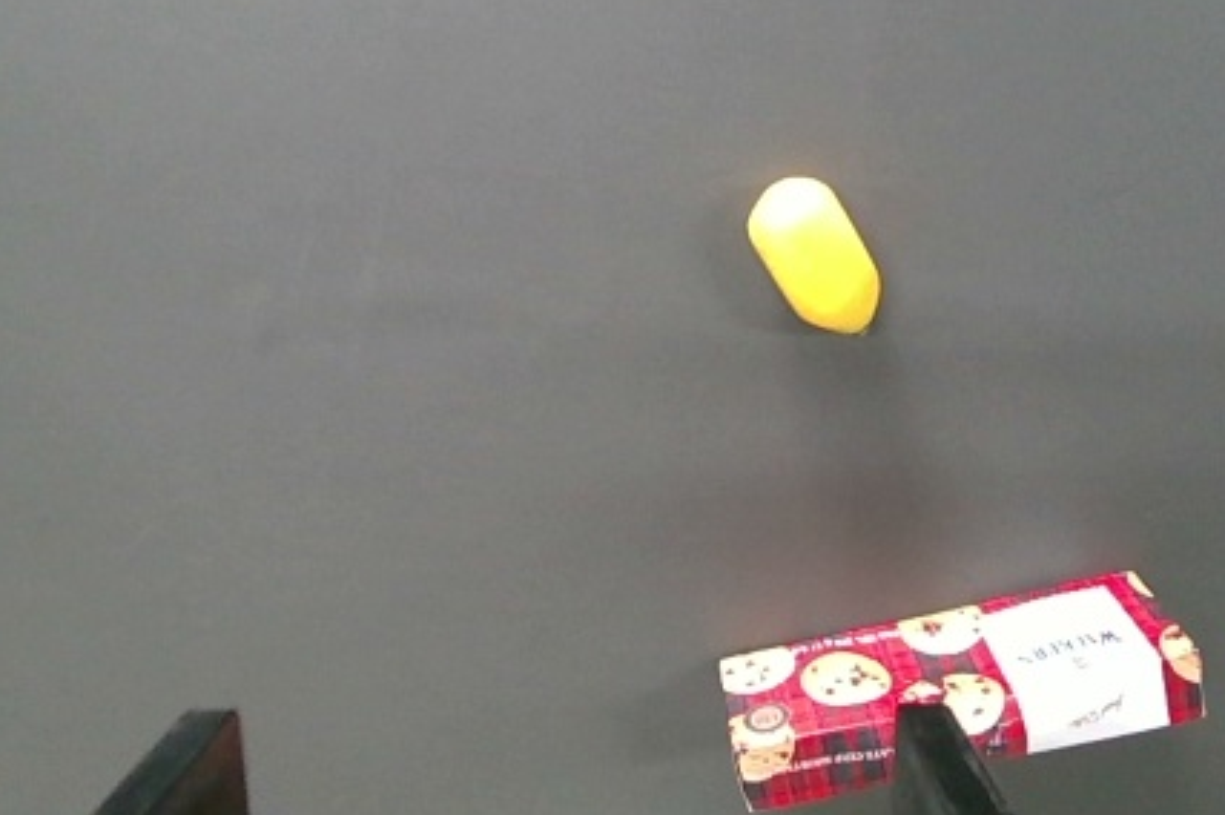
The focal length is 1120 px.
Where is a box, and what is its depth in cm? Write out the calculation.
Location: (1065, 667)
Opposite edges: (731, 736), (1188, 638)
Apparent span = sqrt((1188 - 731)^2 + (736 - 638)^2) = 467 px
Real span: about 25.1 cm
Depth = focal length * real span / apparent span = 1120 * 25.1 / 467 = 60.2 cm
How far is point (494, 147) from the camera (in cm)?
57.0
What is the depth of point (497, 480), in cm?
61.1
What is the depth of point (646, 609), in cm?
62.7
